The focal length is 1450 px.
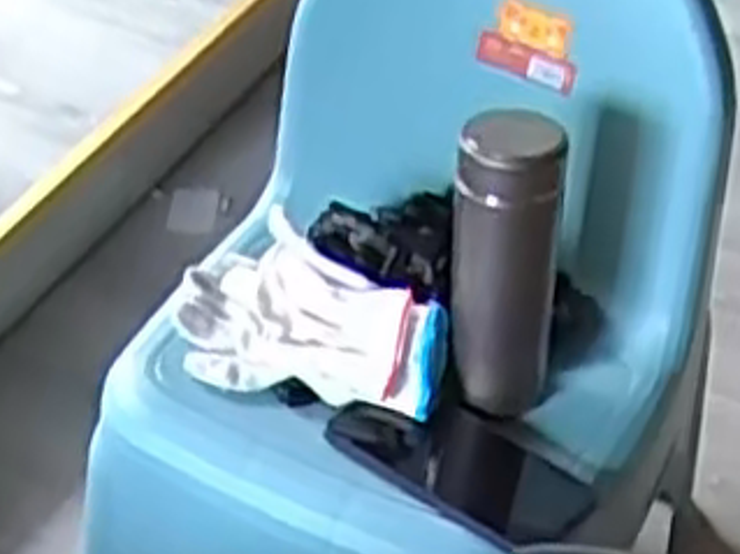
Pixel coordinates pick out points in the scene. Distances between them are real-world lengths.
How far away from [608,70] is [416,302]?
17.8 centimetres

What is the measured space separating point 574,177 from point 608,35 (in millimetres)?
113

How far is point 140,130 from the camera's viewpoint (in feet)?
4.223

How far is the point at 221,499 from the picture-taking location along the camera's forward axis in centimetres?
84.7

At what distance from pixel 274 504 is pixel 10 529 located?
15.28 inches

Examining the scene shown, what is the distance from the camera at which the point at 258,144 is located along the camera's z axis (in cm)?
136.7

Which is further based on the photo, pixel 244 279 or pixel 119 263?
pixel 119 263

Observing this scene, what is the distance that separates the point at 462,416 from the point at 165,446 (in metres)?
0.179

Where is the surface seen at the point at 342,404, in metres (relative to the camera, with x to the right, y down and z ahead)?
(-0.017, 0.078, 0.885)

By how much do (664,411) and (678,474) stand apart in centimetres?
23.8

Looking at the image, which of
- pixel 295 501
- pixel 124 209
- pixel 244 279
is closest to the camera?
pixel 295 501

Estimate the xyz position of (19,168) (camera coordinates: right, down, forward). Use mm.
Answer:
(-322, -100, 1315)

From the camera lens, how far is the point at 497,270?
85.0 cm

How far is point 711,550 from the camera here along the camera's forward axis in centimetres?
117.6

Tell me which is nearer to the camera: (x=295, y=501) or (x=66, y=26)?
(x=295, y=501)

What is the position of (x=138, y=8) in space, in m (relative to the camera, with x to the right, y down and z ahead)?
(-0.220, -0.255, 1.366)

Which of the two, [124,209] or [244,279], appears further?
[124,209]

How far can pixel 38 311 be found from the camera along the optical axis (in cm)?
129.9

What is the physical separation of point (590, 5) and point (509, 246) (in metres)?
0.149

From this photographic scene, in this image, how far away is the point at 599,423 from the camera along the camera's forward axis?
2.932ft

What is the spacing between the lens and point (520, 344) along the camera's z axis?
35.53 inches

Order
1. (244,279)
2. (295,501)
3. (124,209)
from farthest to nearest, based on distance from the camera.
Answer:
1. (124,209)
2. (244,279)
3. (295,501)

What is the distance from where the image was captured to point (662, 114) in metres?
0.878
